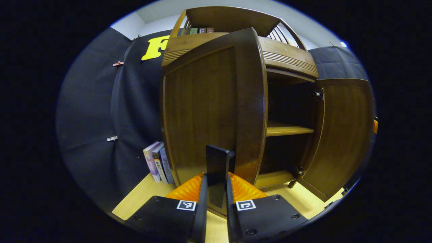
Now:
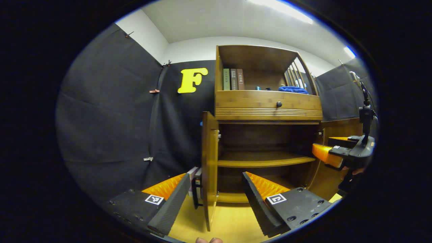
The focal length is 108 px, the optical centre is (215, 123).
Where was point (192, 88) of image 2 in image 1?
[157, 53]
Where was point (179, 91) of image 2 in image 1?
[142, 58]
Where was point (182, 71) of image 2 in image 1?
[149, 40]
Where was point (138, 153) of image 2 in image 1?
[101, 133]
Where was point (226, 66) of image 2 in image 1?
[195, 26]
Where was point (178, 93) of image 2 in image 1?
[141, 61]
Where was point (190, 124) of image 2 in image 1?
[152, 91]
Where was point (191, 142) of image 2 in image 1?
[154, 114]
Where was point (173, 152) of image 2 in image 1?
[136, 127]
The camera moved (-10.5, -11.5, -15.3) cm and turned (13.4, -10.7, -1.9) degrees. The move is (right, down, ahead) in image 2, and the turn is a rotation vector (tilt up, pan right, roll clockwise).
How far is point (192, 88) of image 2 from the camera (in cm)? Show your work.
Match in image 1: (157, 53)
Lens distortion: too large to triangulate
Depth by eye ≈ 98.3 cm
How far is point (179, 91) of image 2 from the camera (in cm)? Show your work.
Match in image 1: (142, 58)
Lens distortion: too large to triangulate
Depth by eye ≈ 99.2 cm
